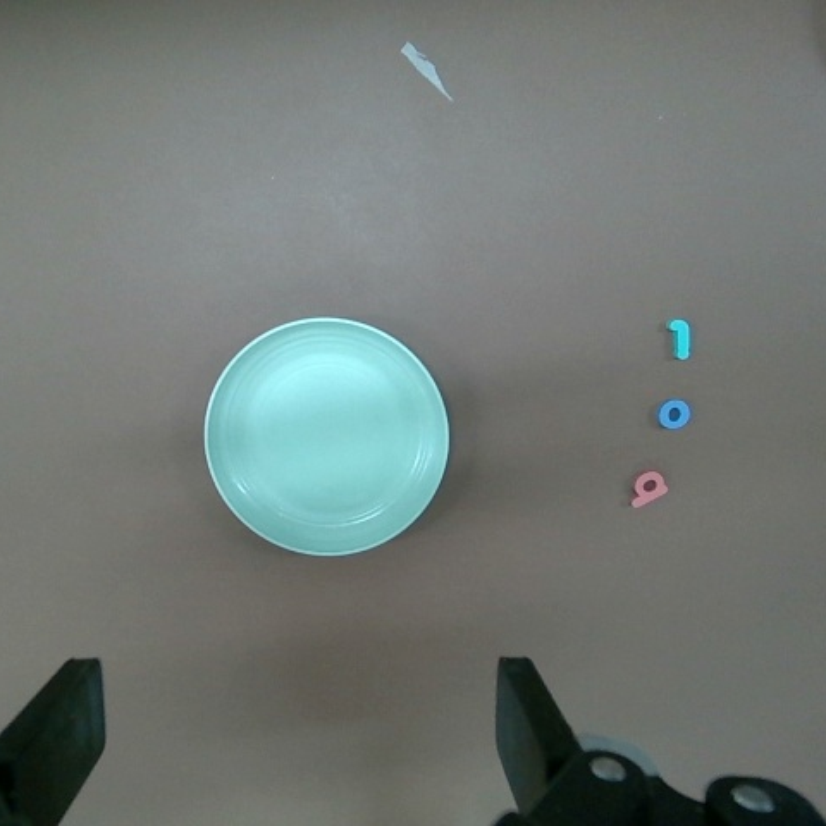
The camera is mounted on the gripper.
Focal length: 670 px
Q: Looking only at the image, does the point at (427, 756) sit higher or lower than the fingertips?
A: Lower.
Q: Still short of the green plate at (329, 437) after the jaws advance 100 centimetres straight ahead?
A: No.
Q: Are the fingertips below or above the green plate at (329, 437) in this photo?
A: Below.
